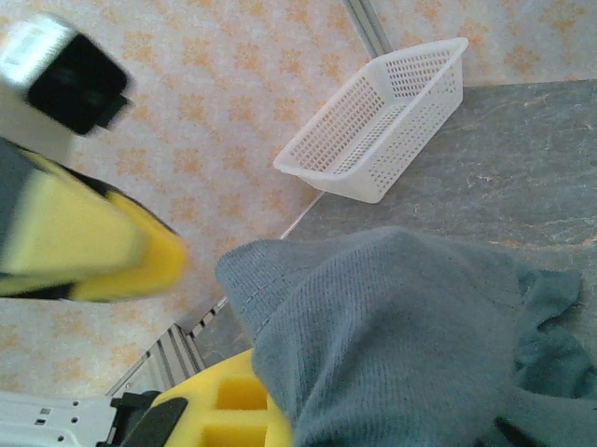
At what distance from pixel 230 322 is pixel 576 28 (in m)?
0.694

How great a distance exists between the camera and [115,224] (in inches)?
5.16

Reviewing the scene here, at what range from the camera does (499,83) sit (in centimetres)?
65.2

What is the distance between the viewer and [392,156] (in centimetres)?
58.8

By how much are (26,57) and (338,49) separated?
0.703 m

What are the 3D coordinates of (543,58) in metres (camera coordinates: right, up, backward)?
(0.382, 0.257, -0.572)

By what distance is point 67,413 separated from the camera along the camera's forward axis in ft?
1.172

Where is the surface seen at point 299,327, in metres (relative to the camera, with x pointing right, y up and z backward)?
(0.000, -0.018, -0.061)

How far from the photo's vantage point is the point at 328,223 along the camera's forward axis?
26.21 inches

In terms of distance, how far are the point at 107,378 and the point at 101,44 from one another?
0.605 m

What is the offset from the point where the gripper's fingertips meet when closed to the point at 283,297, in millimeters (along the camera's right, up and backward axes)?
(-4, 21, 27)

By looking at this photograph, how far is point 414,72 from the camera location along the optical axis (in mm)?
731

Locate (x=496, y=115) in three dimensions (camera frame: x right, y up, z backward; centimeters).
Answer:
(32.1, 17.3, -59.8)

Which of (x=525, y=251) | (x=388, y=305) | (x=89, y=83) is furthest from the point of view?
(x=525, y=251)

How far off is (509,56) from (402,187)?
0.940 ft

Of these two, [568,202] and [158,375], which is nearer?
[568,202]

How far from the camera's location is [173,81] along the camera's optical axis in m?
0.626

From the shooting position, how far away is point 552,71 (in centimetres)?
57.5

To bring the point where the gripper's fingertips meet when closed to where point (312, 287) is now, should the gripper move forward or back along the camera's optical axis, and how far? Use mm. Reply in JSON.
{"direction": "back", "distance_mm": 28}

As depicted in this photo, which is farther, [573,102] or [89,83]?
[573,102]

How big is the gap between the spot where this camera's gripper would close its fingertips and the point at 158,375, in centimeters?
67.0

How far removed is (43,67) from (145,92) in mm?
496

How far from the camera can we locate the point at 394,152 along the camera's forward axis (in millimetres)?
587

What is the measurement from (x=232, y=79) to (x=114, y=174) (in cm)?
27.1

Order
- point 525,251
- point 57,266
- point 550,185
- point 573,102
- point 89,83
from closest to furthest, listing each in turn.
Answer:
point 57,266 < point 89,83 < point 525,251 < point 550,185 < point 573,102

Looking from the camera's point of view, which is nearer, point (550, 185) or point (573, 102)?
point (550, 185)

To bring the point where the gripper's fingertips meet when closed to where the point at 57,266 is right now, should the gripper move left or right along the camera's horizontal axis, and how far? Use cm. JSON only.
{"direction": "left", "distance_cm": 8.4}
